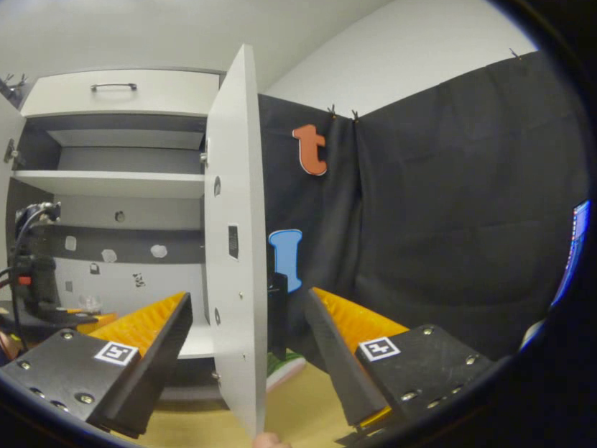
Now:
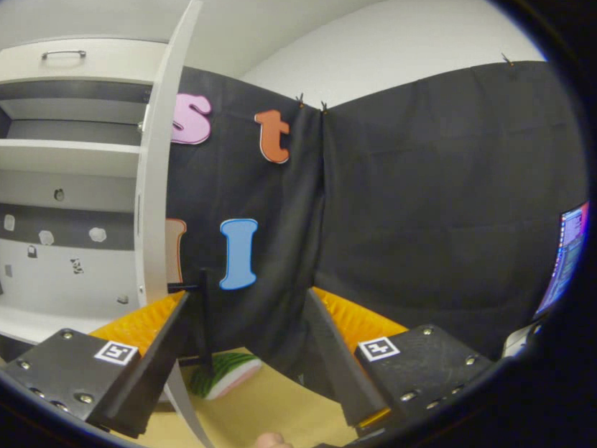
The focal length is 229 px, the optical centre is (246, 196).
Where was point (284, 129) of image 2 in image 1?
[320, 142]
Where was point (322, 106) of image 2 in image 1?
[354, 115]
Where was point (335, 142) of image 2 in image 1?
[369, 151]
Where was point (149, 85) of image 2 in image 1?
[203, 117]
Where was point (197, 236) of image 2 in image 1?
hidden
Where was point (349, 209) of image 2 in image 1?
[385, 215]
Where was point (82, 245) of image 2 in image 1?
[144, 261]
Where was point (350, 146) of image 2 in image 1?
[383, 154]
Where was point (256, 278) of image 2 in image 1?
[302, 284]
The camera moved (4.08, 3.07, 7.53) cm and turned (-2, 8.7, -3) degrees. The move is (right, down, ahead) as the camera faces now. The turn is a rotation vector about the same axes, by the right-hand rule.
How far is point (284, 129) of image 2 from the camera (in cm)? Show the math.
Match in image 1: (320, 142)
Lens distortion: too large to triangulate
Estimated depth ≈ 104.4 cm
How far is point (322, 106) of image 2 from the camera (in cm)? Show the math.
Match in image 1: (354, 115)
Lens distortion: too large to triangulate
Estimated depth ≈ 118.0 cm
